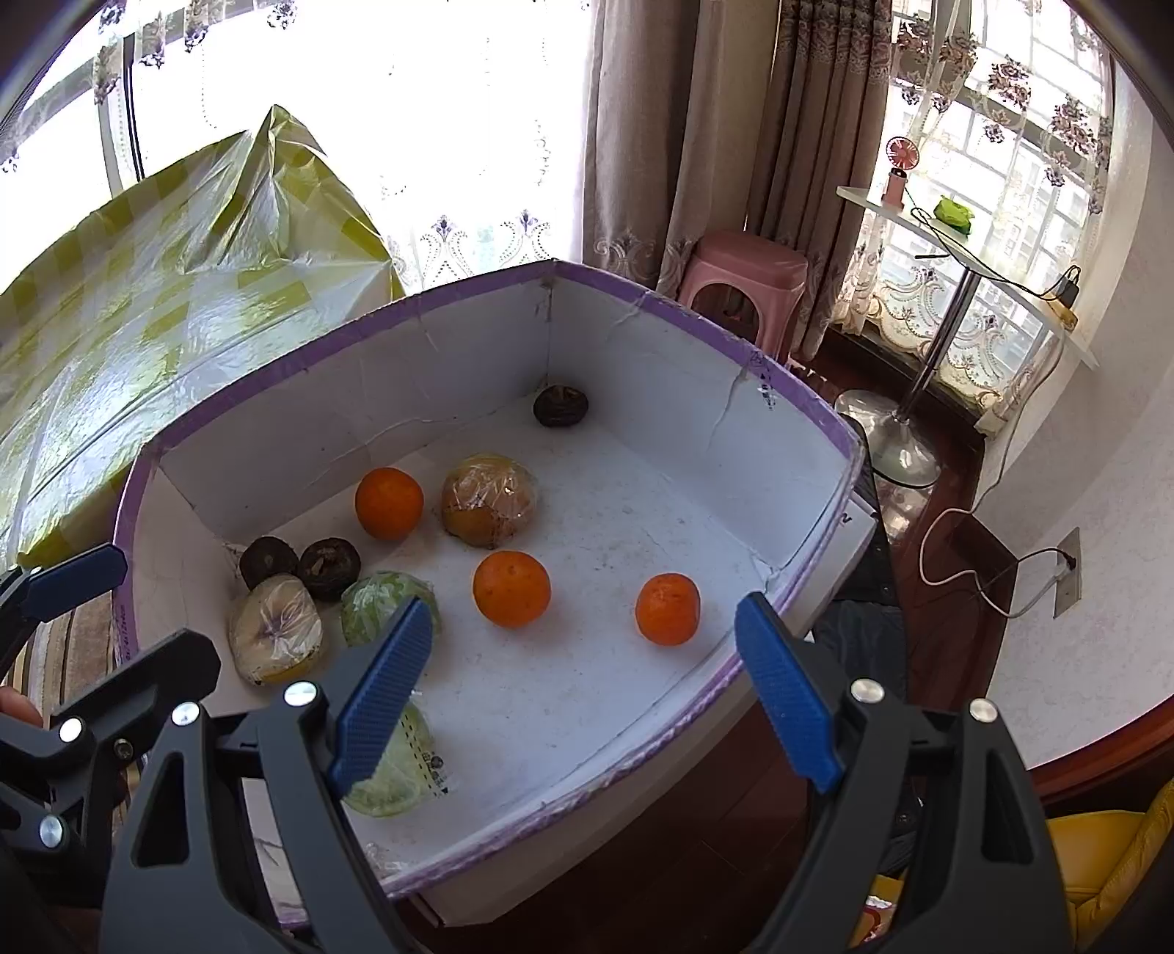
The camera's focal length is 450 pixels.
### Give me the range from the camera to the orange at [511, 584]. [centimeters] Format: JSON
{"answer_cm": 21.9}

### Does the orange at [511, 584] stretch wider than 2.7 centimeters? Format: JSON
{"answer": true}

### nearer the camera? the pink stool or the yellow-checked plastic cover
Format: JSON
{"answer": "yellow-checked plastic cover"}

